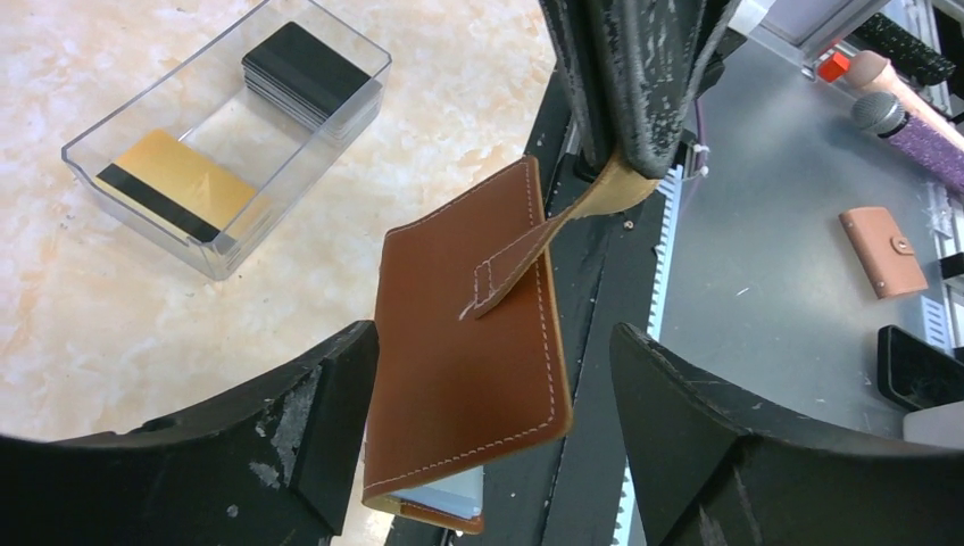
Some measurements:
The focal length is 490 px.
**Question:** Would a rule saying the gripper must be to the right of the yellow-gold credit card at pixel [192, 196], in the camera's view, be satisfied?
**Answer:** Yes.

**Question:** If the yellow-gold credit card at pixel [192, 196] were moved slightly leftward in the frame, would it get farther from the wallet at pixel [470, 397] in the image?
**Answer:** Yes.

**Question:** Rotating the picture 90 degrees counterclockwise, which would sit farther left, the wallet or the yellow-gold credit card at pixel [192, 196]?
**Answer:** The yellow-gold credit card.

